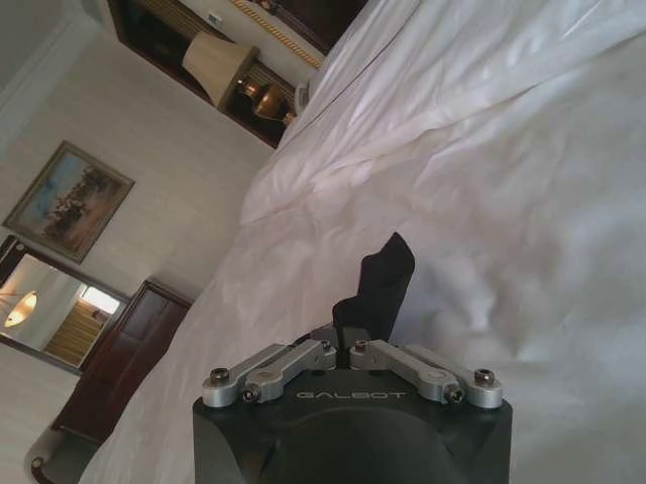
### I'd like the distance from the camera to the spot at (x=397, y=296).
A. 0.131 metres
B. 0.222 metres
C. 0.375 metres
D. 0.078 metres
B. 0.222 metres

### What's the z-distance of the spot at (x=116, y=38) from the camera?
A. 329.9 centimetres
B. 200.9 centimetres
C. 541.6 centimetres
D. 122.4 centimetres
A. 329.9 centimetres

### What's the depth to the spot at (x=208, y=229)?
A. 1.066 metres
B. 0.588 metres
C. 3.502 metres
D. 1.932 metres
C. 3.502 metres

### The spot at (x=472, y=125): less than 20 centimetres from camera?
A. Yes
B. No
B. No

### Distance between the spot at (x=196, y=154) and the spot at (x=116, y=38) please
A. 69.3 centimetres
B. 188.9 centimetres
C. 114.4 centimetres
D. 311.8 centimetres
C. 114.4 centimetres

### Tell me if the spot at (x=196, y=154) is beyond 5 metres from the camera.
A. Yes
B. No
B. No

